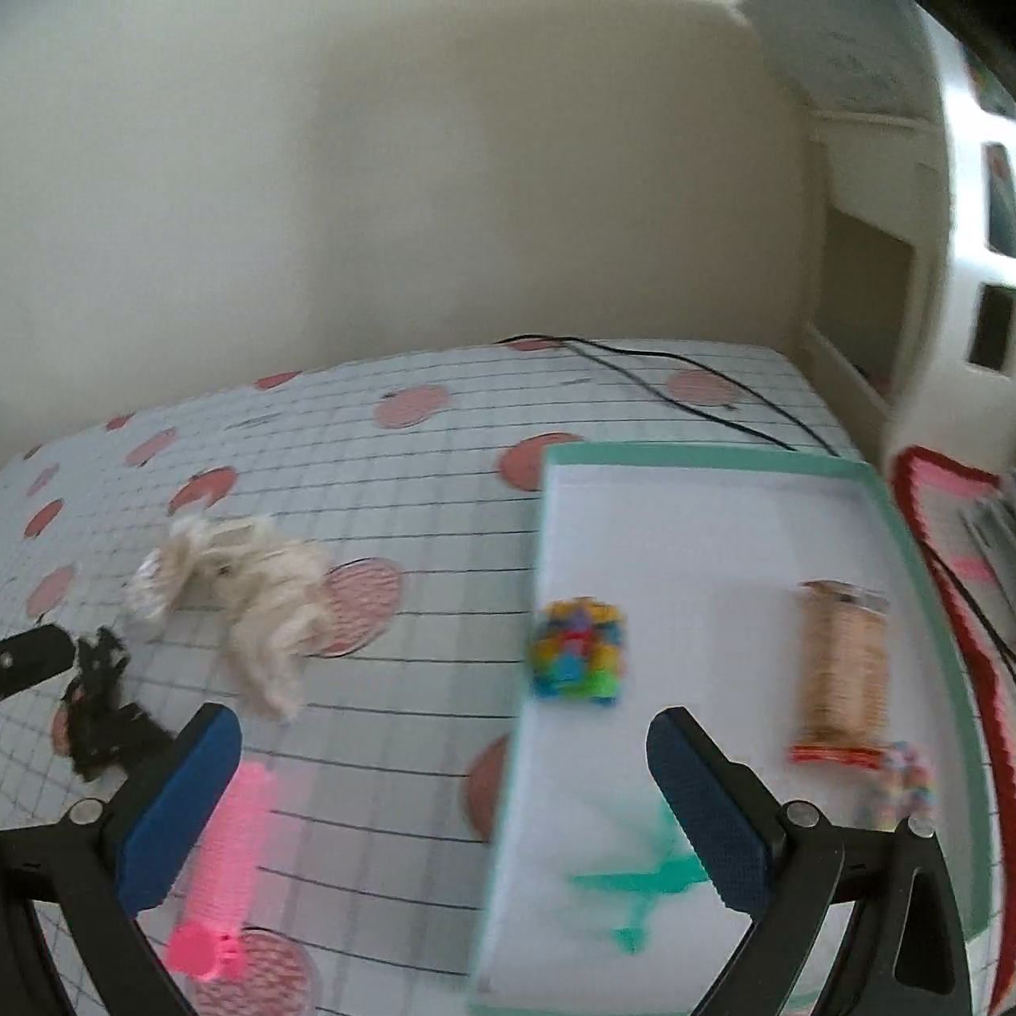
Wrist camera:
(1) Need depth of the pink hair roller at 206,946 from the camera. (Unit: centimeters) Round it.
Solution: 13 centimeters
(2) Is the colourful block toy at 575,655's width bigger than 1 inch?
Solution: yes
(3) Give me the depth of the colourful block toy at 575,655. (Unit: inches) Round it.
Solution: 7 inches
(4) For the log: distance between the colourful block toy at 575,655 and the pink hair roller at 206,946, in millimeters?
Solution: 194 millimeters
